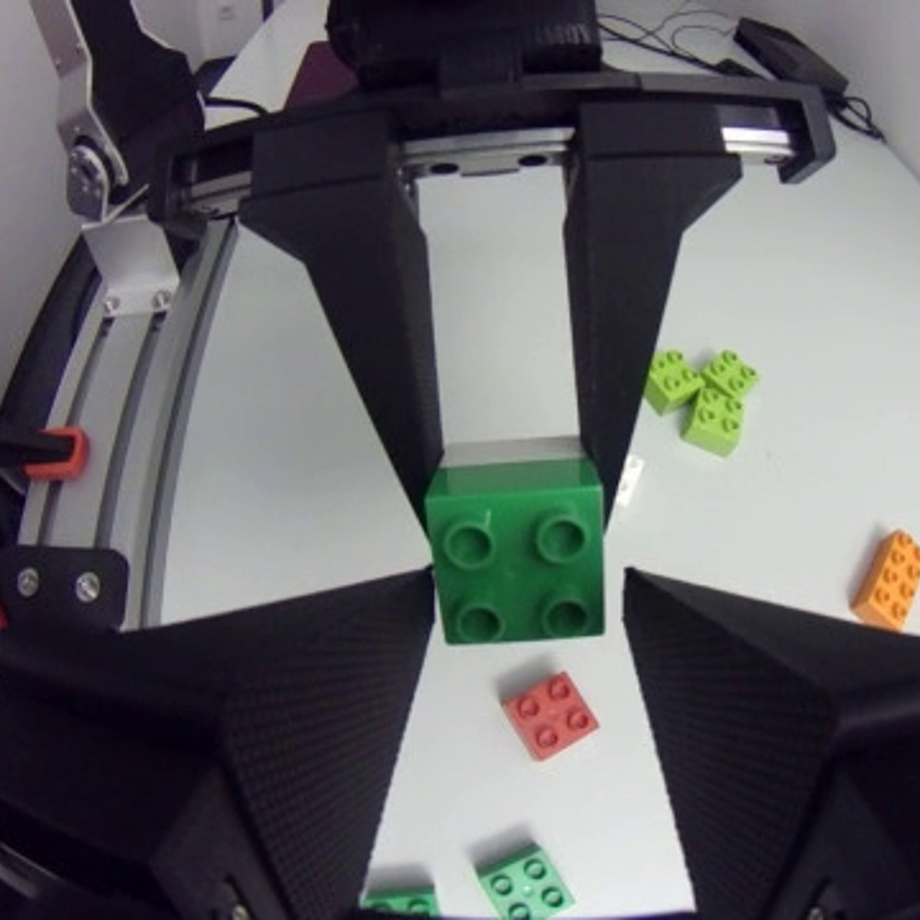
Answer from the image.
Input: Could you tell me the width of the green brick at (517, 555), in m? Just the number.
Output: 0.038
